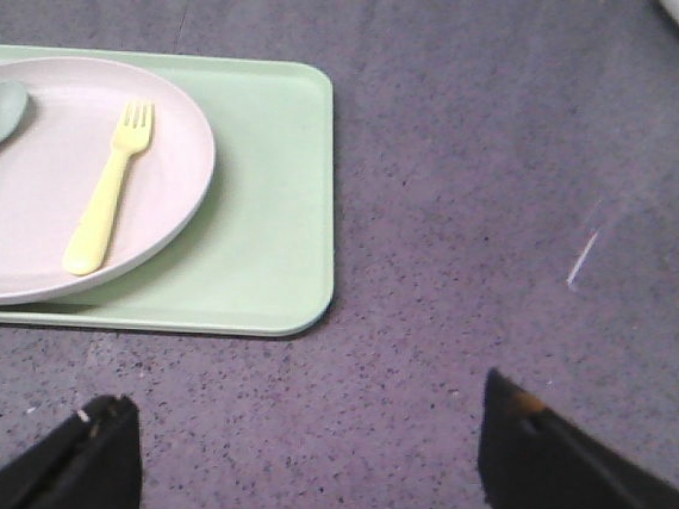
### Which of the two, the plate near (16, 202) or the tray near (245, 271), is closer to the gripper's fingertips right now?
tray

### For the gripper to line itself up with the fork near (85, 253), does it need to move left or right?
left

